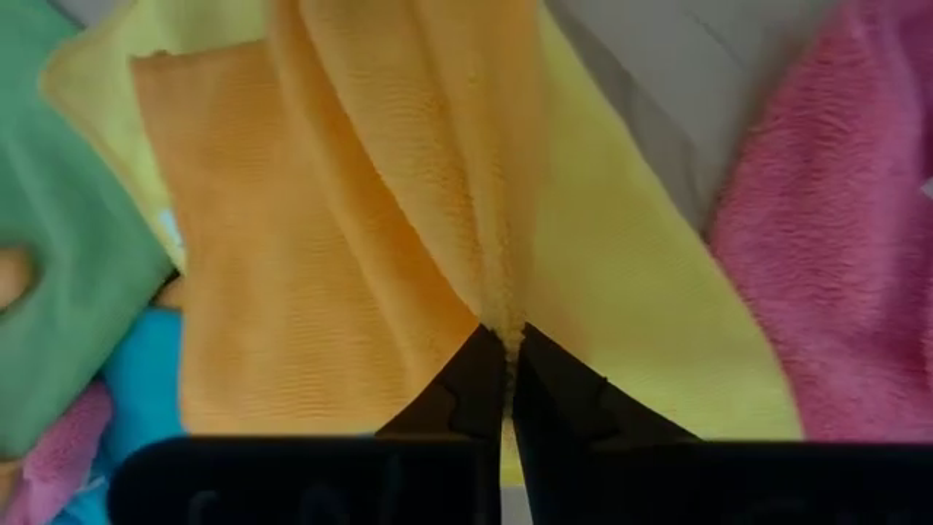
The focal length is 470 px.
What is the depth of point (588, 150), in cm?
17.3
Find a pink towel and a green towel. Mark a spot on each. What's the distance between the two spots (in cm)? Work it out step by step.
Pink towel: at (56, 464), depth ≈ 21.9 cm
Green towel: at (69, 216), depth ≈ 22.5 cm
Difference across the image ≈ 11.7 cm
Depth difference = 22.5 - 21.9 = 0.6 cm
Total distance = √(difference across the image² + depth difference²) = √(11.7² + 0.6²) = 11.7 cm
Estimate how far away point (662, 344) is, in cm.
16.4
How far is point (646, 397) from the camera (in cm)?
15.9
